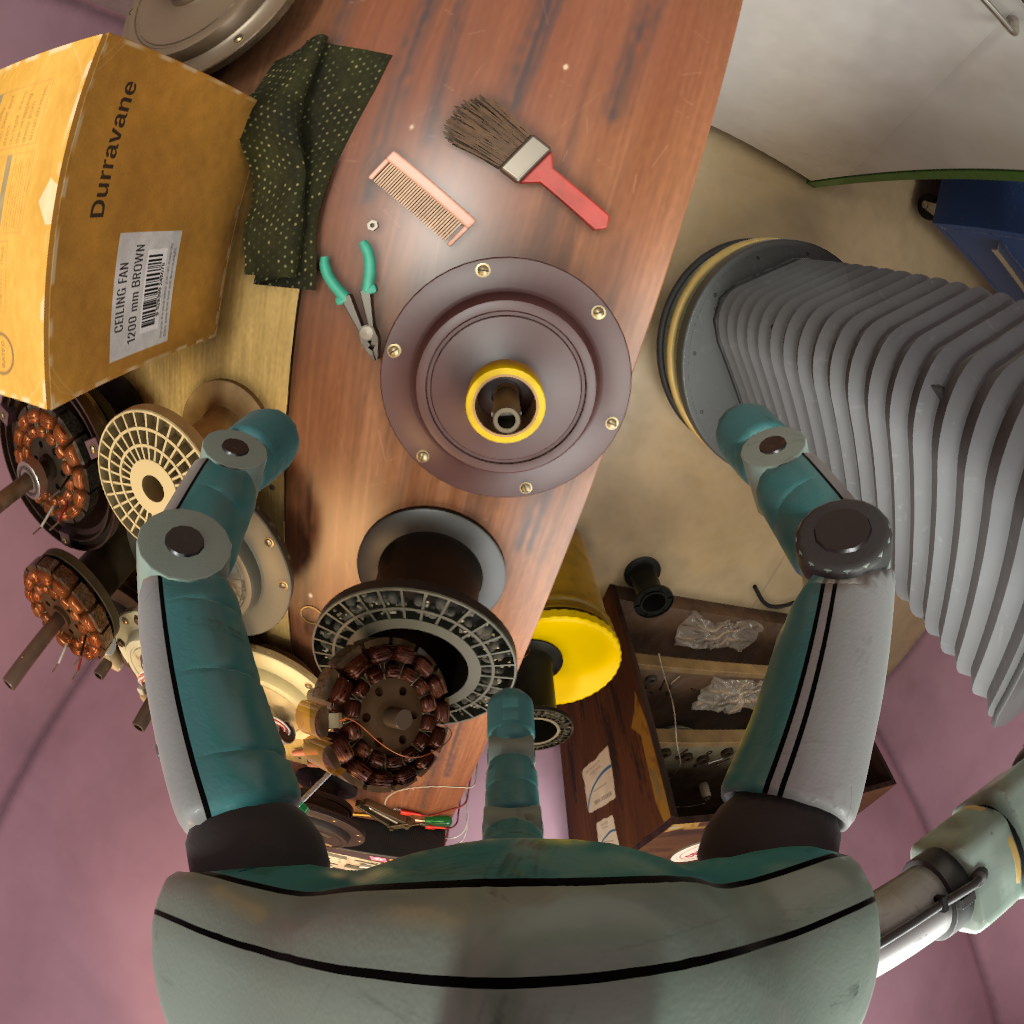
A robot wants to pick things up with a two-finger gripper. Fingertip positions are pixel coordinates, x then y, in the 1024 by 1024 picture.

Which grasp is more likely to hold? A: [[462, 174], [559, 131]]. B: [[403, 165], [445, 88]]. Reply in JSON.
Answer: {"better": "A", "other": "misses"}

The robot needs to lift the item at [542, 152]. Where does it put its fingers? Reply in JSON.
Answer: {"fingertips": [[504, 195], [555, 134]]}

